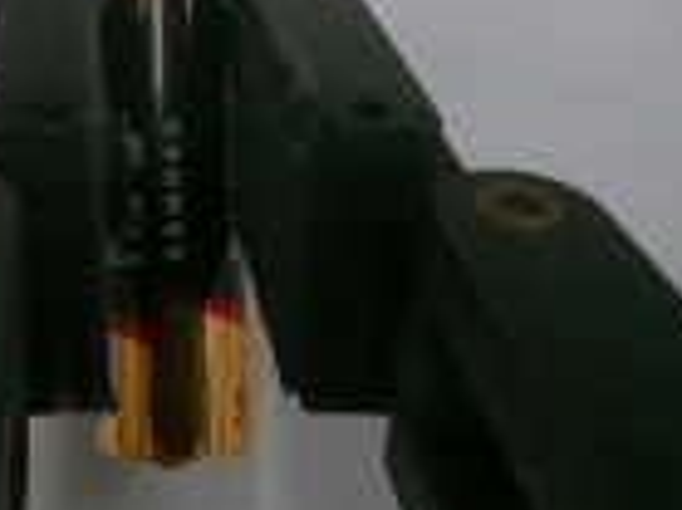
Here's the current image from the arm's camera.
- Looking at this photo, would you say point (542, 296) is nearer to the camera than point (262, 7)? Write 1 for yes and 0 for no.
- 1
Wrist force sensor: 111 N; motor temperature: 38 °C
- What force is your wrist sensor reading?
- My wrist force sensor reads 111 N.
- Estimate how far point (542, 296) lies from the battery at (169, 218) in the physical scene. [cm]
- 4.0cm
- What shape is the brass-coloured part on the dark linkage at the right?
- It is a round ring.
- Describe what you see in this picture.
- A black and gold battery sits between the dark fingers of my gripper, in front of a plain pale grey background.
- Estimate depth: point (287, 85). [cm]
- 9.1cm
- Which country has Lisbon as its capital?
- Portugal
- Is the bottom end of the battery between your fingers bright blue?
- No, the bottom end of the battery is gold or copper-coloured.
